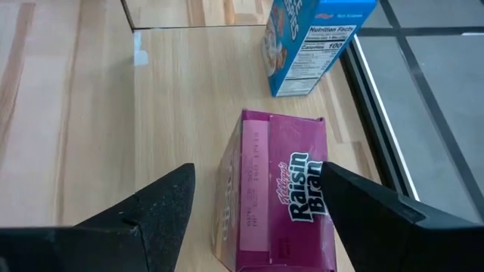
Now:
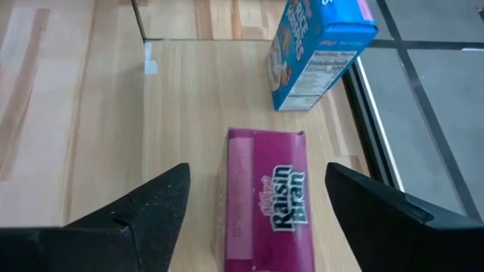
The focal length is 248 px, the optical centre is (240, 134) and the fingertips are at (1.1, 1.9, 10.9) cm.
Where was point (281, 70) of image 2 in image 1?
[277, 53]
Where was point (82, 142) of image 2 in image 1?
[72, 139]
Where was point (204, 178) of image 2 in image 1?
[202, 171]
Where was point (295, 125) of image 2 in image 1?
[294, 111]
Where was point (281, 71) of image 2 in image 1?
[277, 54]
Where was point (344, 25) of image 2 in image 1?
out of view
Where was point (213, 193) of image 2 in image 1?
[212, 186]
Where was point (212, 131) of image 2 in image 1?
[207, 122]
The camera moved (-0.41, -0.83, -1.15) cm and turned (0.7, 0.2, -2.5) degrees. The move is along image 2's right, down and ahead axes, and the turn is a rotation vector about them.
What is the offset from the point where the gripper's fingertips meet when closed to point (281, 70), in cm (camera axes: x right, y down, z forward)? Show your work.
Match in image 1: (277, 53)
Lens distortion: small
Without the rotation = (277, 53) rotated by (-0.7, -0.2, 2.5) degrees = (279, 58)
Parallax in y = 58 - 70 = -12 px
Pixels from centre = 58 - 134 = -76 px
Depth = (focal length * move down - pixels from centre * move ahead) / parallax = (248 * (-0.83) - (-76) * (-1.15)) / (-12) = (-205.84 - 87.4) / (-12) = -293.24 / (-12) = 24.4 cm
Right of the camera = (x - centre x) * depth / focal length = (281 - 240) * 24.4 / 248 = 4.0 cm
Down from the camera = (y - centre y) * depth / focal length = (70 - 134) * 24.4 / 248 = -6.3 cm
From the fingertips = (right, down, depth) - fingertips = (4.0, -6.3, 24.4) - (1.1, 1.9, 10.9) = (2.9, -8.2, 13.5) cm
Between the fingers? no
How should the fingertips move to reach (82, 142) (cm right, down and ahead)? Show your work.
Match in image 1: (72, 139)
Lens distortion: small
Without the rotation = (72, 139) rotated by (-0.7, -0.2, 2.5) degrees = (71, 135)
Parallax in x = 71 - 82 = -11 px
Pixels from centre = 71 - 240 = -169 px
Depth = (focal length * move right - pixels from centre * move ahead) / parallax = (248 * (-0.41) - (-169) * (-1.15)) / (-11) = (-101.68 - 194.35) / (-11) = -296.03 / (-11) = 26.9 cm
Right of the camera ~ -17.5 cm
Down from the camera ~ 0.9 cm
From the fingertips = (right, down, depth) - fingertips = (-17.5, 0.9, 26.9) - (1.1, 1.9, 10.9) = (-18.6, -1.0, 16.0) cm
Between the fingers? no
